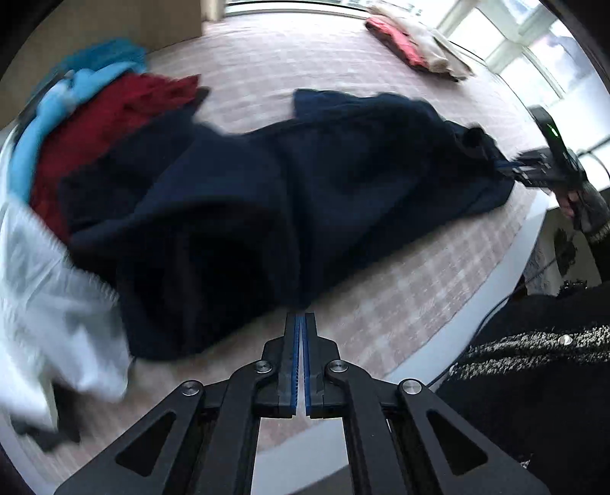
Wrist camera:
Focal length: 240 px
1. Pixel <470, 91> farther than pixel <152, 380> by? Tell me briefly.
It's 0.266 meters farther away.
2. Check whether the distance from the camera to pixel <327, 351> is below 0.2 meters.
yes
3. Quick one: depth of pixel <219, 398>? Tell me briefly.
I'd estimate 0.064 meters.
